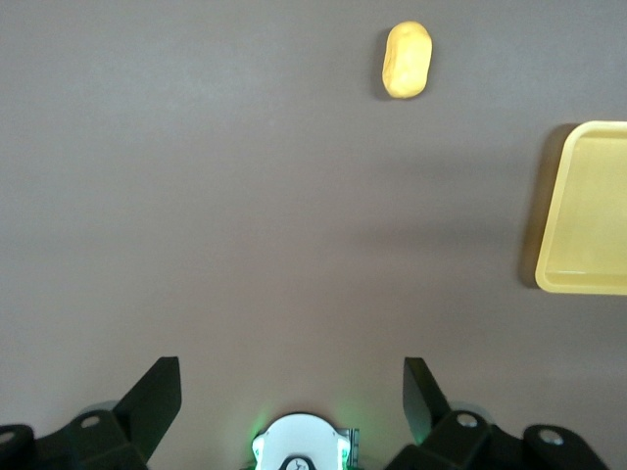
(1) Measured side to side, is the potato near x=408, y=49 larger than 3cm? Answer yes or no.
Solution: Yes
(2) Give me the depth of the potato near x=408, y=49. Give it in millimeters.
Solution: 482
